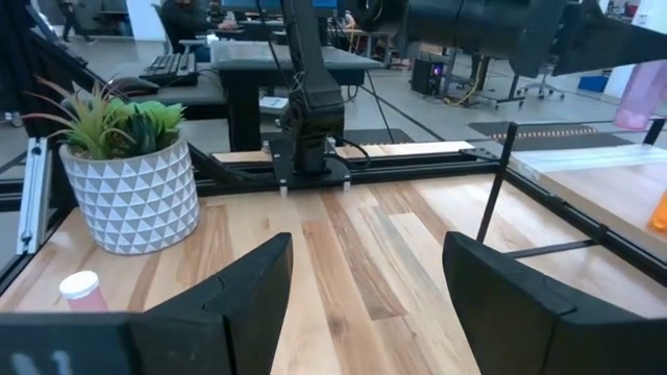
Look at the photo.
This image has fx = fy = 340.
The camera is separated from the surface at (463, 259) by 9.0 cm.
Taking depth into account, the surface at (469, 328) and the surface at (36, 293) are 44.1 cm apart.
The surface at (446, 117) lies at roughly 386.1 cm from the camera.
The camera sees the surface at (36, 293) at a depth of 34.8 cm.
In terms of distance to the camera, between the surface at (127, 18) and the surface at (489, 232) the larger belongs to the surface at (127, 18).
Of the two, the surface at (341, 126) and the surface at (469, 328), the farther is the surface at (341, 126).
